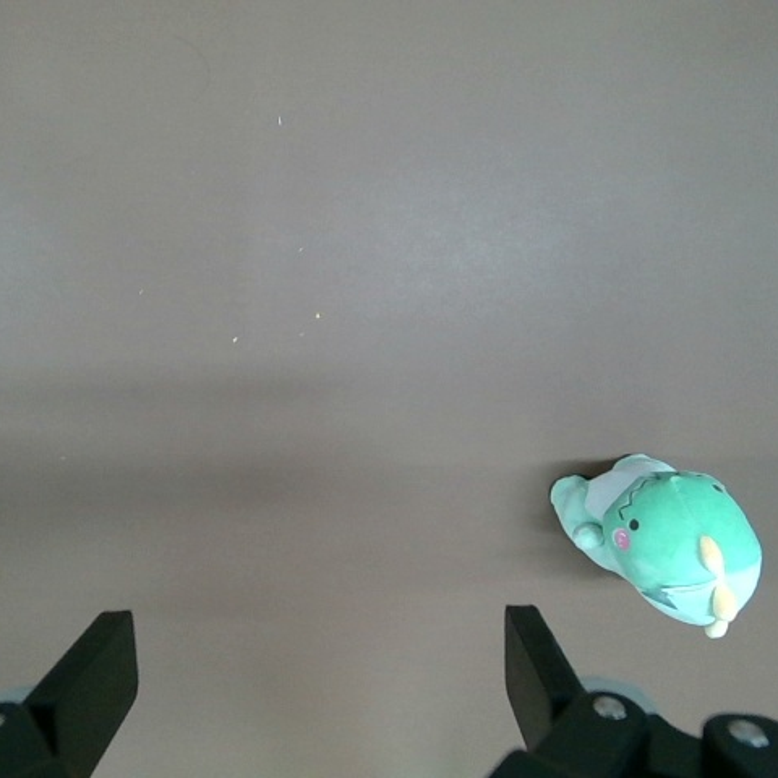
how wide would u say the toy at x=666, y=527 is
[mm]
96 millimetres
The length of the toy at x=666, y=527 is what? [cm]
15.4 centimetres
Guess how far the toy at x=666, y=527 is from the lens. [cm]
44.2 centimetres
